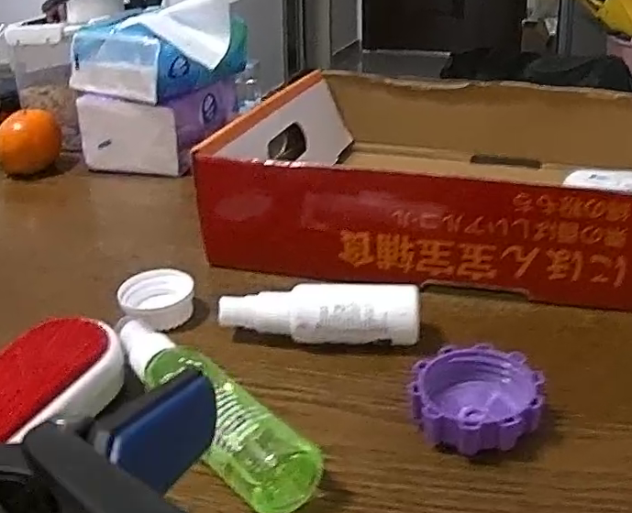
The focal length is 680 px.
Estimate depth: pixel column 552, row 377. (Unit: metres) Roughly 0.295 m.
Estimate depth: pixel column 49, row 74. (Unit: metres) 0.596 m from the camera.
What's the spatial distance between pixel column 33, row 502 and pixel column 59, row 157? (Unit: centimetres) My estimate is 54.9 cm.
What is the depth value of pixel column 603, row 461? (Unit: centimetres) Around 24.4 cm.
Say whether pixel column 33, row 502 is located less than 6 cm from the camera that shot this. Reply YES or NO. NO
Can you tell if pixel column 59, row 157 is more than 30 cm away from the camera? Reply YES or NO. YES
